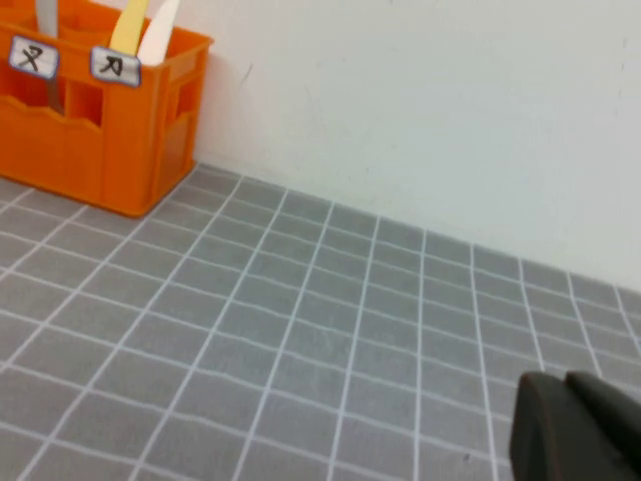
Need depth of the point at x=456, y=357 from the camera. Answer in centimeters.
Close to 44.5 cm.
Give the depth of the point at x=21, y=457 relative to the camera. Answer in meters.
Close to 0.299 m.
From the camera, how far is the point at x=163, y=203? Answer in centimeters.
It's roughly 51.9 cm from the lens.
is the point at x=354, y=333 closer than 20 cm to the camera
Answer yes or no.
no
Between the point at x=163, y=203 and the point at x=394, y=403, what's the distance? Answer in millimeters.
It comes to 261 mm.
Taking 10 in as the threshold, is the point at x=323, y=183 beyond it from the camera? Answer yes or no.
yes
